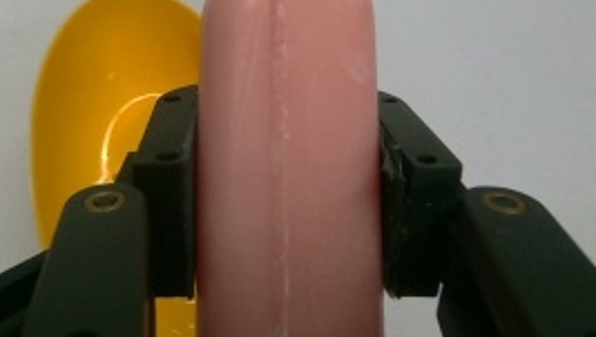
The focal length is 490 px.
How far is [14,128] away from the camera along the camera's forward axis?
0.182 m

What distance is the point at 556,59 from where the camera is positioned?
241 mm

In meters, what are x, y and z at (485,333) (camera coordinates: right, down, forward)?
(0.026, 0.023, 0.073)

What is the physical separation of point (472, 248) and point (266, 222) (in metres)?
0.030

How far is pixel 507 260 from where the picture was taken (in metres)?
0.067

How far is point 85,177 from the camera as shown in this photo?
6.06 inches

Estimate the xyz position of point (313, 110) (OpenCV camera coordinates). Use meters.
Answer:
(0.002, -0.010, 0.080)

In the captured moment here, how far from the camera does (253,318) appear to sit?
7.6cm

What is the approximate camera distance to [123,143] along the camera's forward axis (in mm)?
164

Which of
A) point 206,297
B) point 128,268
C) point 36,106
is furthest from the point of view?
point 36,106

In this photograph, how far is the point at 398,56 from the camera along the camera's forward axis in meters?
0.225

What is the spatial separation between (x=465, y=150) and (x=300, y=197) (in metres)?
0.159

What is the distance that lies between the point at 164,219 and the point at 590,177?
21.2 centimetres

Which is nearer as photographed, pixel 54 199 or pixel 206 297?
pixel 206 297

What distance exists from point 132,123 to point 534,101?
18.0 cm

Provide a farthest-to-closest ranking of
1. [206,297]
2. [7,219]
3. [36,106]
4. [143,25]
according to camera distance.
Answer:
[7,219] > [143,25] > [36,106] > [206,297]

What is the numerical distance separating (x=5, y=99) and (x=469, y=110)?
0.199 m

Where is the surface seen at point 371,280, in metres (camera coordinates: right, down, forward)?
(0.012, 0.018, 0.082)

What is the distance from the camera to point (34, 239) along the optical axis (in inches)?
6.89

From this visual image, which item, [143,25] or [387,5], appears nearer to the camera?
[143,25]

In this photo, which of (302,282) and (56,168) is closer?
(302,282)

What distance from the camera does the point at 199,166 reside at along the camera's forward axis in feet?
0.279

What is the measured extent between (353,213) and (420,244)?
0.012 meters
